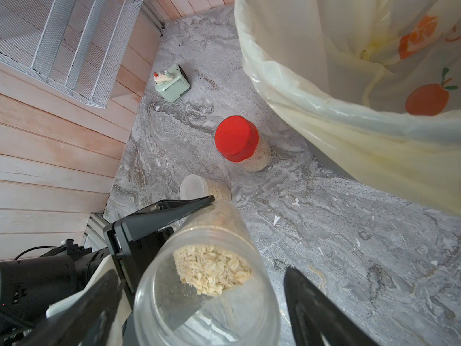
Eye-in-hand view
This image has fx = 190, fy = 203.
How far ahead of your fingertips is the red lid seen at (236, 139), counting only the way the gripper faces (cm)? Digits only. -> 23.7
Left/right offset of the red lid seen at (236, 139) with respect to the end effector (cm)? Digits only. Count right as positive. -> 4.8
